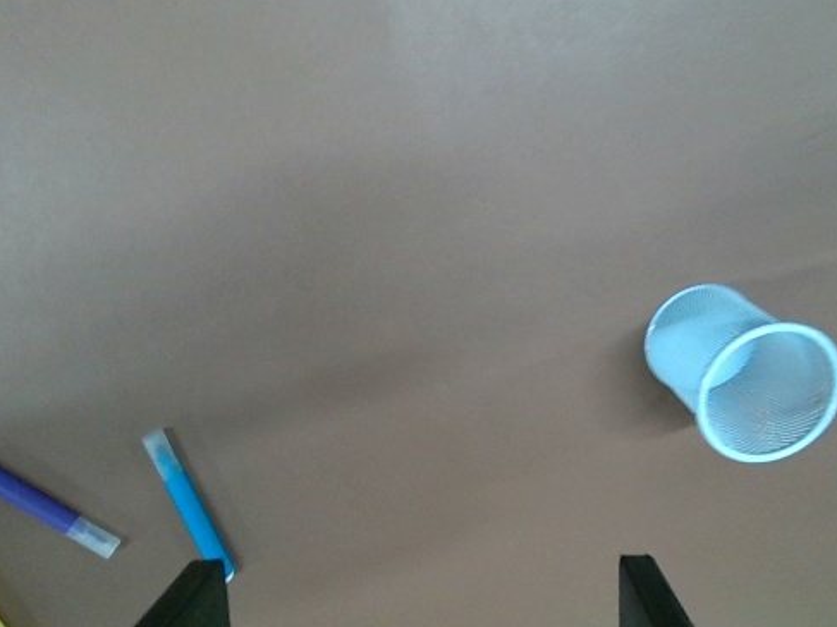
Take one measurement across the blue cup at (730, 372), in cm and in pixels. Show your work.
True span ≈ 12.7 cm
Opposite edges: (647, 333), (830, 421)
Span in pixels = √((830 - 647)² + (421 - 333)²) = 203 px
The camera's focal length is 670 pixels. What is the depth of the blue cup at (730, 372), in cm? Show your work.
Depth = focal length · true span / span in pixels = 670 · 12.7 / 203 = 41.9 cm
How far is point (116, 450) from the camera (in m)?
0.474
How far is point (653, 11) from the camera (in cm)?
40.4
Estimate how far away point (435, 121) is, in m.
0.416
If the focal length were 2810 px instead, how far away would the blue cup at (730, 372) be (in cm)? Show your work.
Depth = focal length · true span / span in pixels = 2810 · 12.7 / 203 = 175.8 cm
